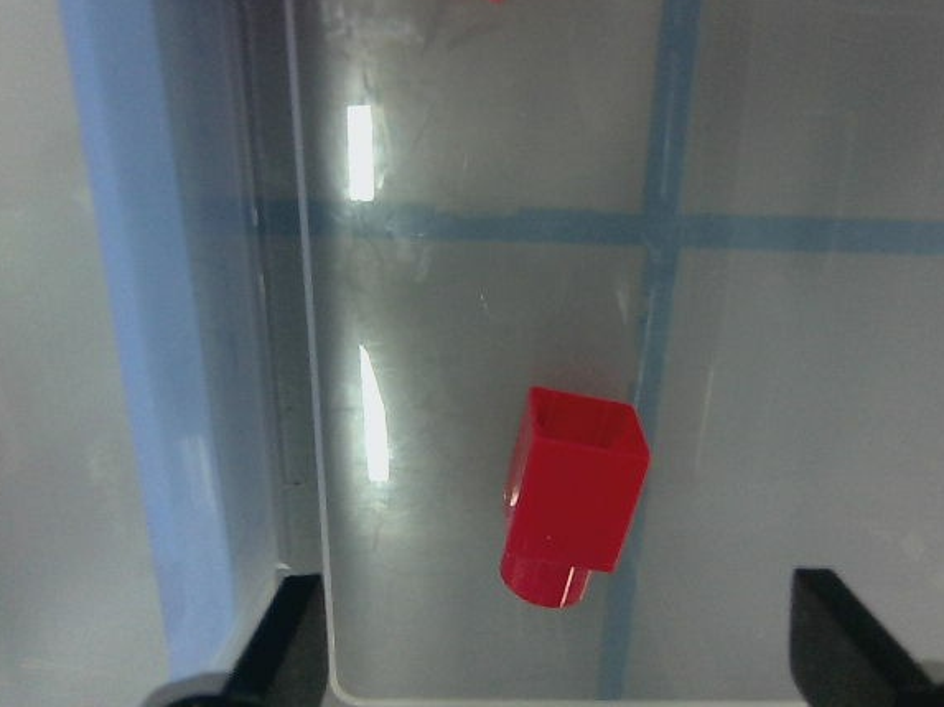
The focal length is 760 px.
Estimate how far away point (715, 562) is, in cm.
25.0
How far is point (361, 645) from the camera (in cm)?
26.0
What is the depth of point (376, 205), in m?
0.207
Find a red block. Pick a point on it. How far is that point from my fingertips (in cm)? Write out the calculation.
Where the fingertips would meet: pixel (553, 588), depth ≈ 16.0 cm
Red block: pixel (575, 493), depth ≈ 19.6 cm
Forward = object depth - fingertip depth = 19.6 - 16.0 = 3.6 cm
Right of the fingertips ≈ 0.9 cm
Down from the fingertips ≈ -1.2 cm
Distance = sqrt(forward^2 + right^2 + down^2) = sqrt(3.6^2 + 0.9^2 + (-1.2)^2) = 3.9 cm
